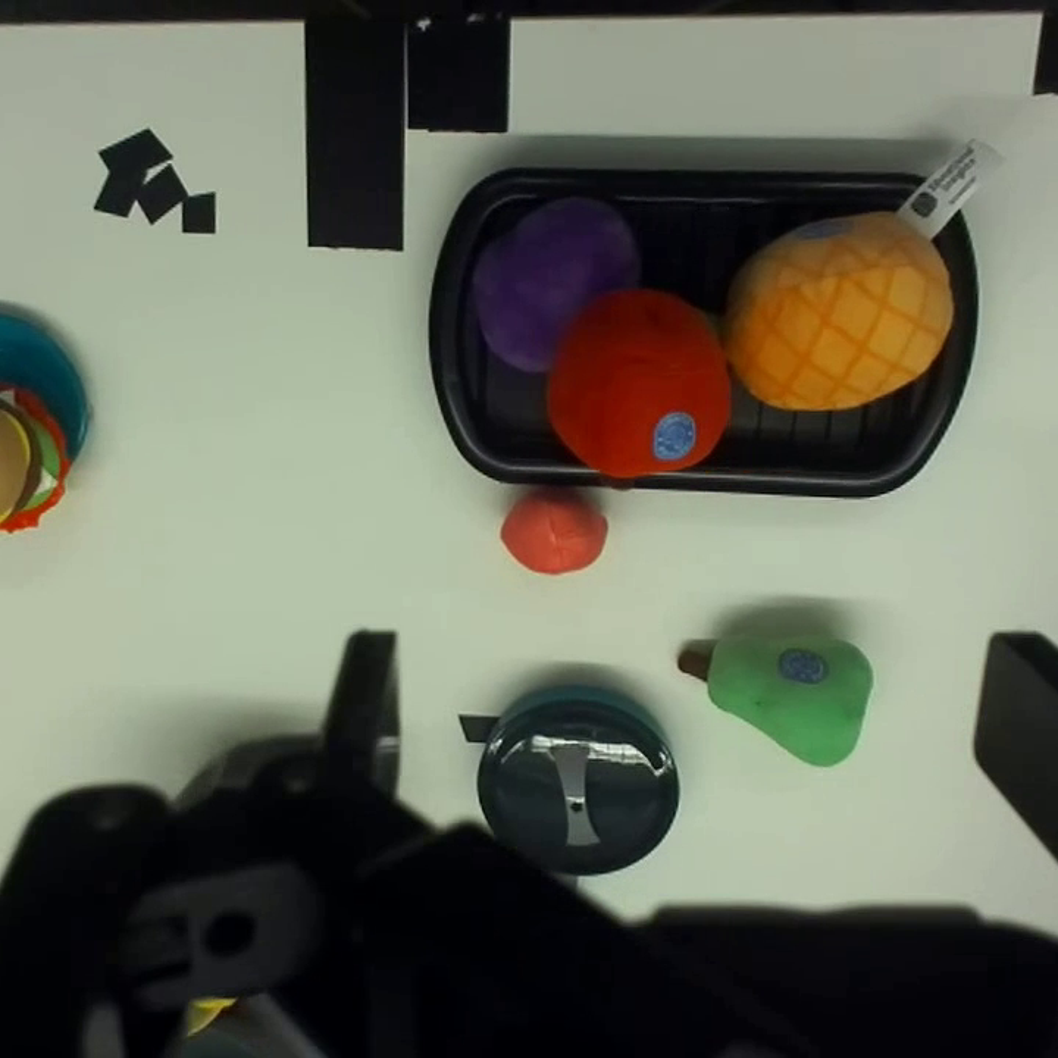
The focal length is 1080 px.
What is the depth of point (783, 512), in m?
0.567
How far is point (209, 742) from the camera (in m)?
0.661
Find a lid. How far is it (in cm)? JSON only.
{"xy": [578, 776], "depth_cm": 59.8}
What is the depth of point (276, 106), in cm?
53.3
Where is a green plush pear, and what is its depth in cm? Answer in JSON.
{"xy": [794, 685], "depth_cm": 54.1}
